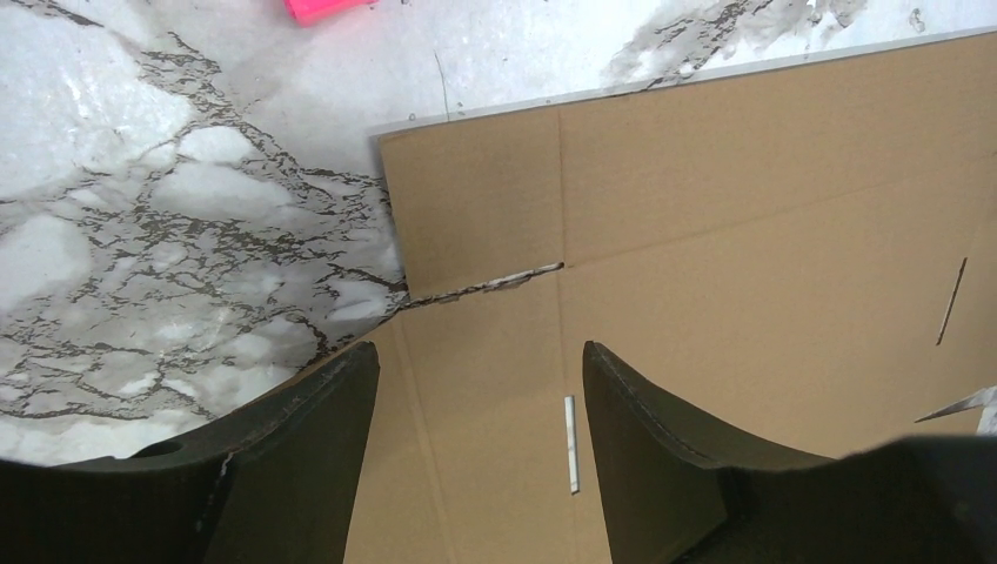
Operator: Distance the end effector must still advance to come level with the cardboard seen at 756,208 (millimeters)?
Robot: 85
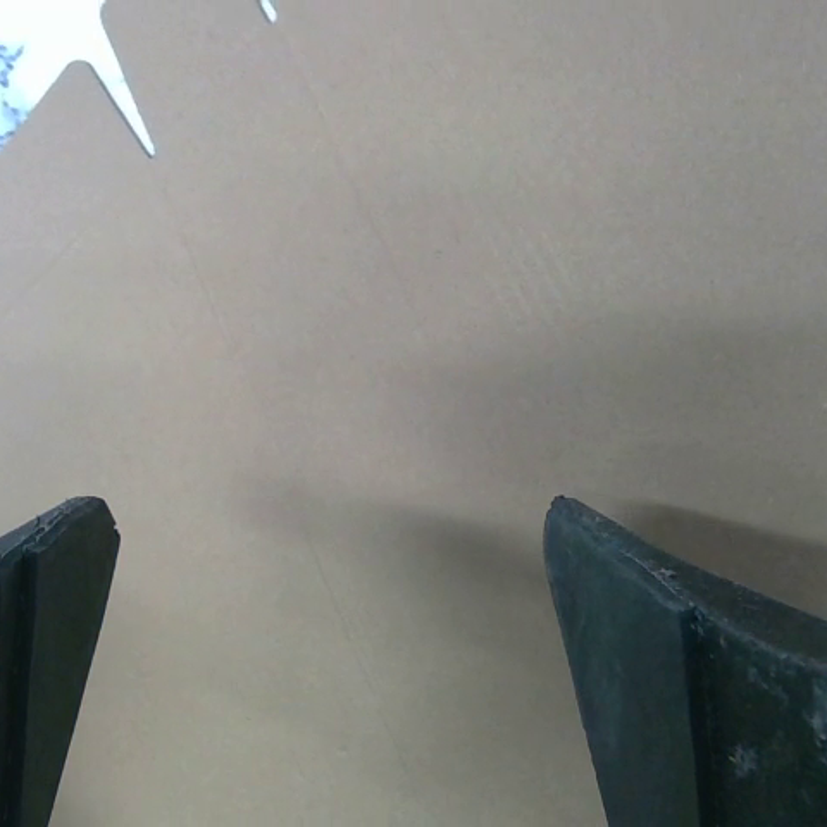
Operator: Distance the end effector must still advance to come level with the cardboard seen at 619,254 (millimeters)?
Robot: 51
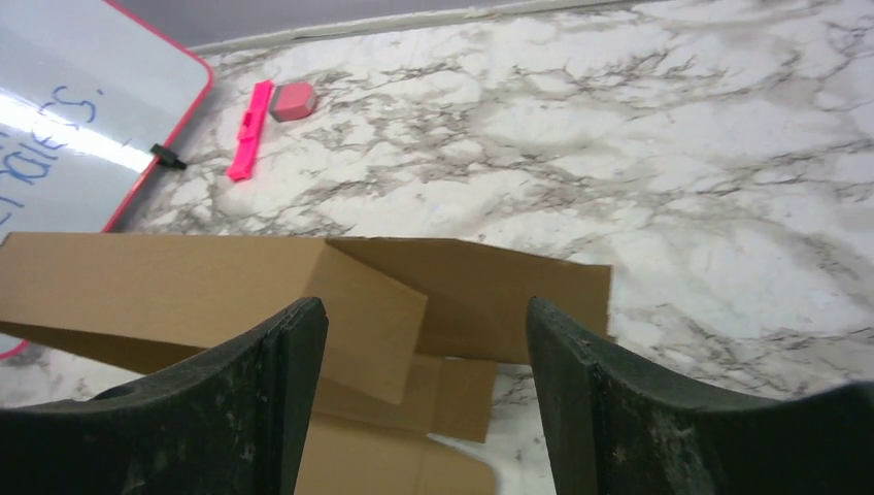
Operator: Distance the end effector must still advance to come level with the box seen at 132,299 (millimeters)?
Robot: 46
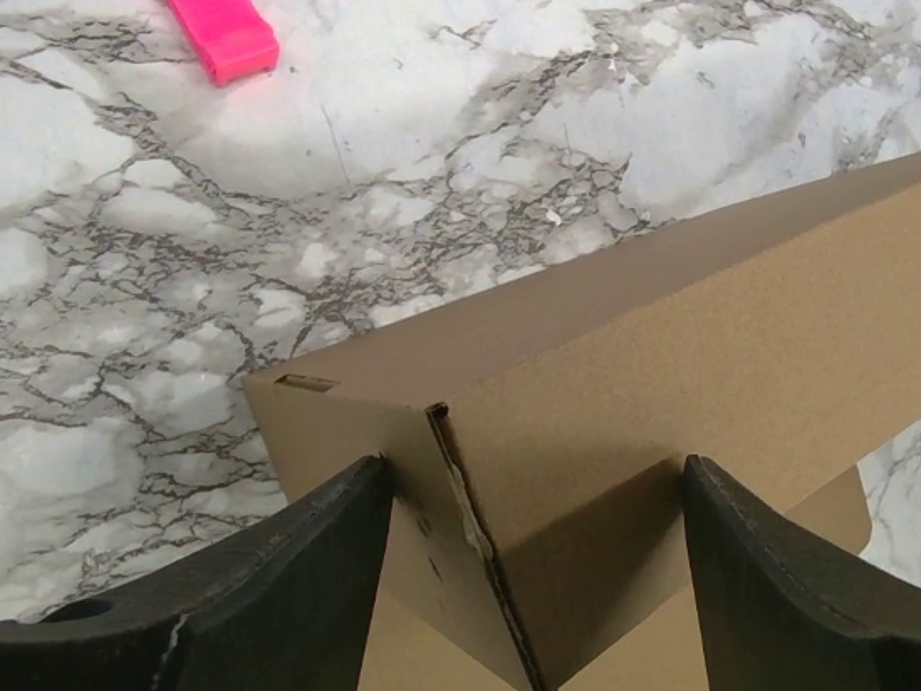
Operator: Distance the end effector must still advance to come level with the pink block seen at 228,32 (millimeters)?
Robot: 177
